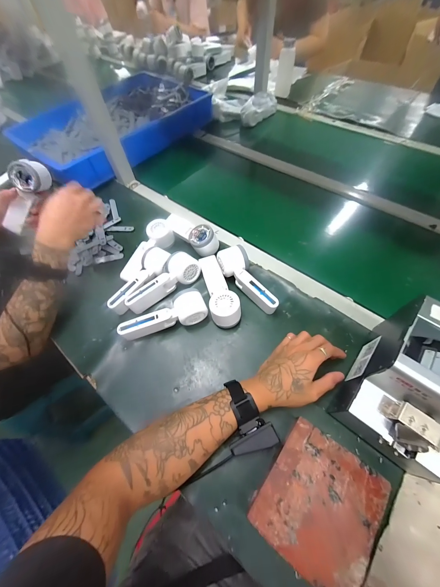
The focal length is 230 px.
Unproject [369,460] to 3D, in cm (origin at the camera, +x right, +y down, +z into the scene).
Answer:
(22.1, 24.7, 33.9)

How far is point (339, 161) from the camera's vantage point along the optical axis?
0.834 metres

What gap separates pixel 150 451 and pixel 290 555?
0.202m

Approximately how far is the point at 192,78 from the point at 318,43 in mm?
699

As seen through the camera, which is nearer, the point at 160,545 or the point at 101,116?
the point at 160,545

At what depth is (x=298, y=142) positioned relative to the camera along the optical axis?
0.889 meters

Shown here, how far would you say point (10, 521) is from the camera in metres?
0.624

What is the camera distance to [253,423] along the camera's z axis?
0.343m

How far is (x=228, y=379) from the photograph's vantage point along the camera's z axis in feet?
1.337

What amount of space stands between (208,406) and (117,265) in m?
0.388

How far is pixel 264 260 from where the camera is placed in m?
0.525

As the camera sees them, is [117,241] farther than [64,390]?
No

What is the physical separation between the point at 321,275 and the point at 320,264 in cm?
4.1

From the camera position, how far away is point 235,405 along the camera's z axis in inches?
13.02

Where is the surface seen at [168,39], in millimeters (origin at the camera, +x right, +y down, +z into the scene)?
(-247, -1208, 1094)

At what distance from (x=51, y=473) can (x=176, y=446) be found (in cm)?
86.0

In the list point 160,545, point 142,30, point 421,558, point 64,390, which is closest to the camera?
point 421,558

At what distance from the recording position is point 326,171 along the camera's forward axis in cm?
88.2

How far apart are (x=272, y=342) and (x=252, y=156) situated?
629 millimetres

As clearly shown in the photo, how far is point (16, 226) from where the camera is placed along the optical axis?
0.514m

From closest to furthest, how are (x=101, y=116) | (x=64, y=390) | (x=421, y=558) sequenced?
(x=421, y=558), (x=101, y=116), (x=64, y=390)

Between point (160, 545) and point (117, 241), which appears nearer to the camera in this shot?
point (160, 545)

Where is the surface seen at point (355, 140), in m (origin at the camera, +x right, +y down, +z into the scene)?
(0.456, -0.515, 0.771)
